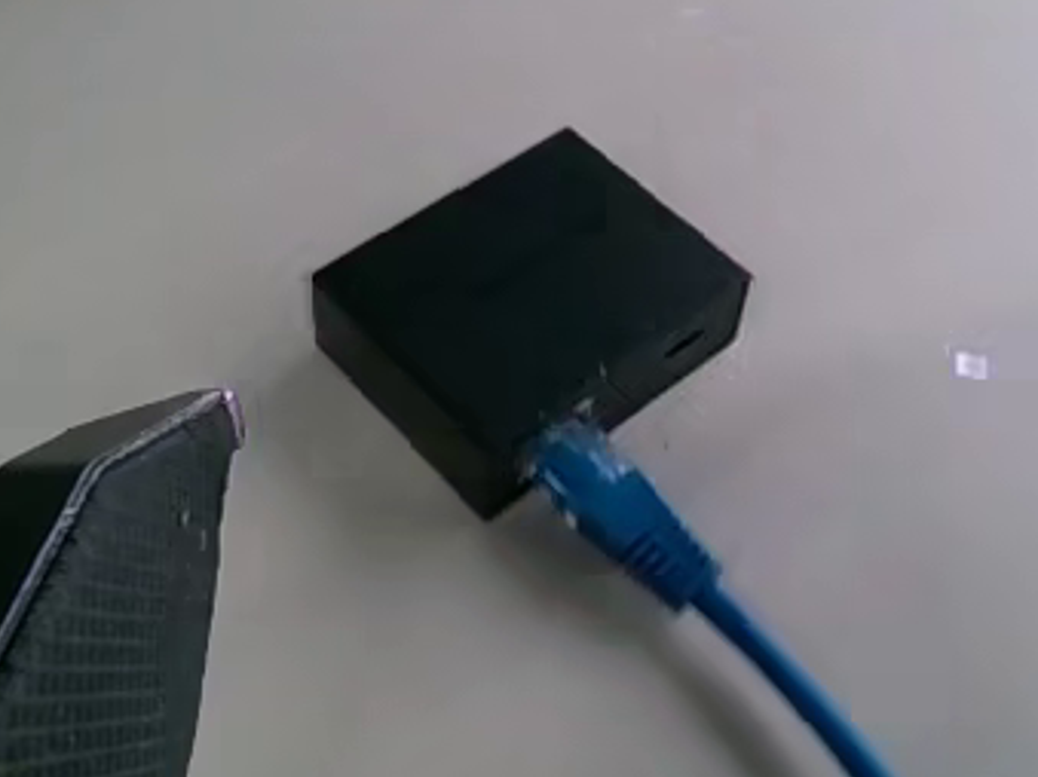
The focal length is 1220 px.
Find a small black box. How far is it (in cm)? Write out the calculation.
Location: (546, 295)
Opposite edges: (380, 412), (661, 206)
Apparent span = sqrt((661 - 380)**2 + (412 - 206)**2) = 348 px
Actual span ~ 5.9 cm
Distance = focal length * actual span / apparent span = 1220 * 5.9 / 348 = 20.7 cm
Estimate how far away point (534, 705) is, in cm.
17.2
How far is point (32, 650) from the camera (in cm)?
6.5
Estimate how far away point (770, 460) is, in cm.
19.9
